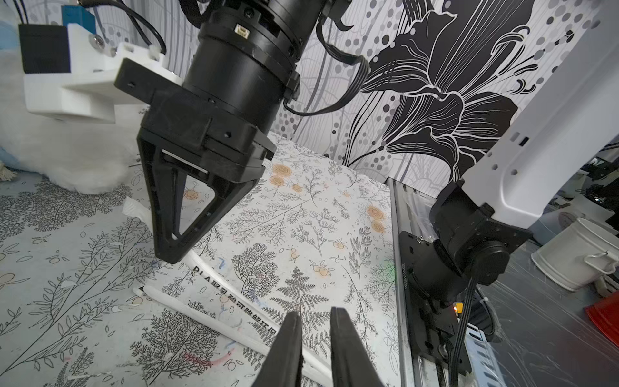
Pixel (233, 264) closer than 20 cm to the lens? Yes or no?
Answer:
No.
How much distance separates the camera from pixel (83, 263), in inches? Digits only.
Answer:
7.9
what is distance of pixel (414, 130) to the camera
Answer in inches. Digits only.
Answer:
20.8
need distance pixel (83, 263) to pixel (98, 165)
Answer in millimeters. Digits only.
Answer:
100
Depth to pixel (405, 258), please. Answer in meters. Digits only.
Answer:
0.358
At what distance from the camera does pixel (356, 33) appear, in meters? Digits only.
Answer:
0.469
